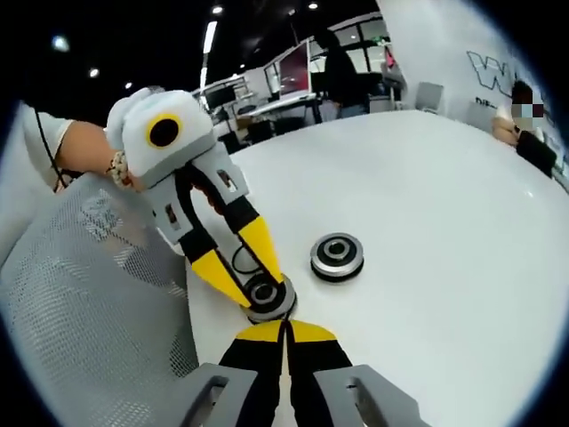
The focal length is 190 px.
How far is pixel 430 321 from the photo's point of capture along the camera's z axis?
0.091 m

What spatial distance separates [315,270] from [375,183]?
15.9 cm

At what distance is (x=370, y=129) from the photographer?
433 millimetres

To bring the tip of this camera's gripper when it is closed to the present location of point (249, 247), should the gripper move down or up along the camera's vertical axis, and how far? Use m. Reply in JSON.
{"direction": "up", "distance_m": 0.047}

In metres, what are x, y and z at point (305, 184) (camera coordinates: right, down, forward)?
(0.027, -0.061, 0.269)

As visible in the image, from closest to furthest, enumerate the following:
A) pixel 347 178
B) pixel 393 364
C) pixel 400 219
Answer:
pixel 393 364 → pixel 400 219 → pixel 347 178

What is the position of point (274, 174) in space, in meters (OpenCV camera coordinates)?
(-0.022, -0.092, 0.323)

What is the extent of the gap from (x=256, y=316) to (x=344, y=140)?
1.343 feet

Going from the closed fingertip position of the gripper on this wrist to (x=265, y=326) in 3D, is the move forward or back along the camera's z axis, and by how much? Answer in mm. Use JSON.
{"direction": "back", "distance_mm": 34}

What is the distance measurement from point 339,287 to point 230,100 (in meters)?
3.440

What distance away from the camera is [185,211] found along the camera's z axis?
0.135 m

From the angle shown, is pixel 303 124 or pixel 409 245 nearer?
pixel 409 245

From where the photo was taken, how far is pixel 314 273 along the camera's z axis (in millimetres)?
153

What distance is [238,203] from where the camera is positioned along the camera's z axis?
0.139m

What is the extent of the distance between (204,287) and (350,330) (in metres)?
0.140

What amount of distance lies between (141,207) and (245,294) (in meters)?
0.238

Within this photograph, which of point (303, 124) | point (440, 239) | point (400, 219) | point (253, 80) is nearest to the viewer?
point (440, 239)

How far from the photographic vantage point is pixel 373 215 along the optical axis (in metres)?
0.185

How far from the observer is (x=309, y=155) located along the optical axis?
0.357 metres

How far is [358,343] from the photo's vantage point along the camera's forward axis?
0.100 meters

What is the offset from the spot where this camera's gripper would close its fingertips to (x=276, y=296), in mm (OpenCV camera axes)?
(-11, -13, 0)

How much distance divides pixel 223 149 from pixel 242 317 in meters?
0.145

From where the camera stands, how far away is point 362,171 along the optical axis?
261mm

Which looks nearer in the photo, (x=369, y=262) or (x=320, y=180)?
(x=369, y=262)

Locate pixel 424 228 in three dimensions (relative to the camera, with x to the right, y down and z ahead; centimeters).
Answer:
(13.9, 0.1, 15.2)

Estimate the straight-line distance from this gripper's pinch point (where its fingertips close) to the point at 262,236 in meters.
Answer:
0.059

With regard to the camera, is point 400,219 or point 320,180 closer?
point 400,219
